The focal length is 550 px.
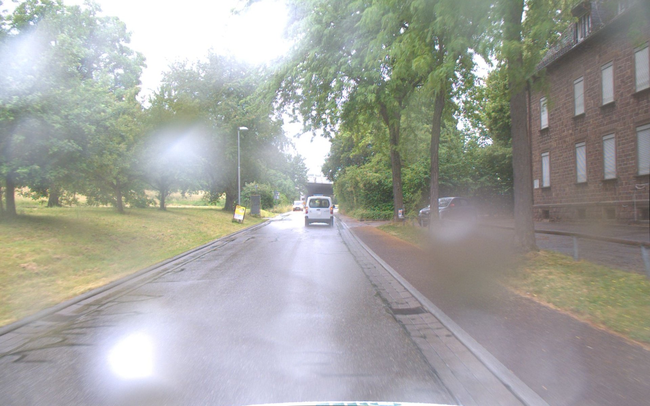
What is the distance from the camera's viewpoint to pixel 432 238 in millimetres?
18423

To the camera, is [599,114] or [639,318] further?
[599,114]

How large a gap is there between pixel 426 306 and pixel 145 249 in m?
11.0

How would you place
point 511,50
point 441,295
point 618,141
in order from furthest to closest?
point 618,141
point 441,295
point 511,50

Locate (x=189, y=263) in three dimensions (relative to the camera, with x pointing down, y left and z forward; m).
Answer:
(1.52, 3.53, 13.73)

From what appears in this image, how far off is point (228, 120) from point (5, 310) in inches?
1677

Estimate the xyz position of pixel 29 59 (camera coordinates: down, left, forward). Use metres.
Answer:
(-3.26, 7.32, 13.29)

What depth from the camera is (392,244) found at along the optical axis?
58.2 ft

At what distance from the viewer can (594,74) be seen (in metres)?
26.2

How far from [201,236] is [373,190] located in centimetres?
2181

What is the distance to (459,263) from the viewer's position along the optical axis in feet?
40.4

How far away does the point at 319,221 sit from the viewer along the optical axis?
33317 millimetres

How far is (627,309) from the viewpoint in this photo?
6472mm

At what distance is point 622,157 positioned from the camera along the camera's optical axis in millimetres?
23916

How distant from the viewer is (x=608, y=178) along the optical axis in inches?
984

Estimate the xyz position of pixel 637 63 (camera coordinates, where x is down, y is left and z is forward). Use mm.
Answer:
(-5366, -12714, 22601)

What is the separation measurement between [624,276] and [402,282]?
3.60 metres

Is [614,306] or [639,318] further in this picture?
[614,306]

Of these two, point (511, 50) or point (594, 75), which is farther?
point (594, 75)

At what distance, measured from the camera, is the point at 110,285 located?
34.0 feet

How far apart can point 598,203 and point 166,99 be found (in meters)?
23.7

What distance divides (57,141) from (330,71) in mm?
8384

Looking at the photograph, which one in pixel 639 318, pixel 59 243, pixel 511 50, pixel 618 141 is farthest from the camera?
pixel 618 141
